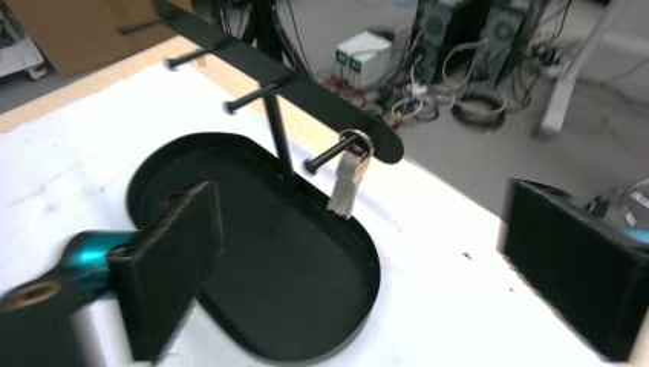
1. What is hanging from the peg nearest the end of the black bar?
A bunch of keys on a ring is hanging from that peg.
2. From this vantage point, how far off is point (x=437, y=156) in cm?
133.8 centimeters
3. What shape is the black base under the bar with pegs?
A rounded oblong
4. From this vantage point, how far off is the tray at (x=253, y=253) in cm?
33.3 centimeters
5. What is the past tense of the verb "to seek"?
Sought
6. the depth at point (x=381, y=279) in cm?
31.5 centimeters
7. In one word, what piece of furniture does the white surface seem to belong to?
Table
